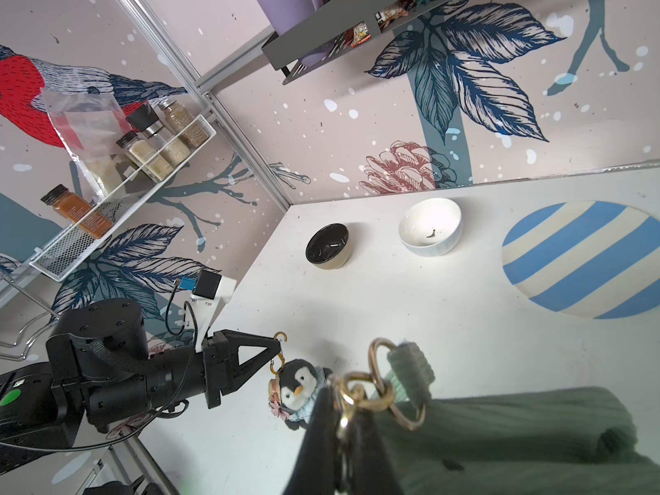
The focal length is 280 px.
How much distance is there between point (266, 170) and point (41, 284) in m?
0.61

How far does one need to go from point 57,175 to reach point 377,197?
714 millimetres

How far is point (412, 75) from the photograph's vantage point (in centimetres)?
54.9

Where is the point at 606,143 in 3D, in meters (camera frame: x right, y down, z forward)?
(0.495, -0.173, 0.474)

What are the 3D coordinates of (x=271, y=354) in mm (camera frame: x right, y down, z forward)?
(-80, 139, 390)

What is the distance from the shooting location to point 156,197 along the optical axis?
74.0 cm

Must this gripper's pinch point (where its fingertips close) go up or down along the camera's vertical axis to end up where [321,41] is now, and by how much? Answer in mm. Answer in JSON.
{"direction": "up", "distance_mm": 319}

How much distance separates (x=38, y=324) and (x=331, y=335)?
0.59 meters

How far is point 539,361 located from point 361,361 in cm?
25.8

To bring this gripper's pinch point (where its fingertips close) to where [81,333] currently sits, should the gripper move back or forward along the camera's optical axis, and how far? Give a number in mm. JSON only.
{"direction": "forward", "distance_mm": 166}

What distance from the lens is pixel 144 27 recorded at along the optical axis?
0.69 meters

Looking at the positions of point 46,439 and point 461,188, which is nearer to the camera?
point 46,439

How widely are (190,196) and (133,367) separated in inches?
23.85

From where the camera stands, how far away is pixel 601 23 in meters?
0.38

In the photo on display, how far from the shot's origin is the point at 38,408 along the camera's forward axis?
10.65 inches

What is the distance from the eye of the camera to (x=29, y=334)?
57.8 centimetres

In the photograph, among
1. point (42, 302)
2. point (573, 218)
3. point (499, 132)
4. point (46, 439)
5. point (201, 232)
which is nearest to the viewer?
point (46, 439)

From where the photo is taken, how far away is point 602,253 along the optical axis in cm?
38.4

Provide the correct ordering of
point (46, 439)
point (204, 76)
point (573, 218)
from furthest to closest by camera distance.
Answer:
point (204, 76) → point (573, 218) → point (46, 439)

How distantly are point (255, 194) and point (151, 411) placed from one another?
0.73 meters

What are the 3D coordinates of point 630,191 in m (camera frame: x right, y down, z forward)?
(0.477, -0.083, 0.419)

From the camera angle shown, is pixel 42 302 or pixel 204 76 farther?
pixel 204 76

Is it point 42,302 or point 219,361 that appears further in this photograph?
point 42,302

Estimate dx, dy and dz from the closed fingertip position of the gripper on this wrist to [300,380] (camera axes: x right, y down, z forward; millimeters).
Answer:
(-44, 126, 301)

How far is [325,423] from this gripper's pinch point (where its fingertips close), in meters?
0.02

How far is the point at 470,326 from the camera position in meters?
0.42

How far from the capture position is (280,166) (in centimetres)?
91.5
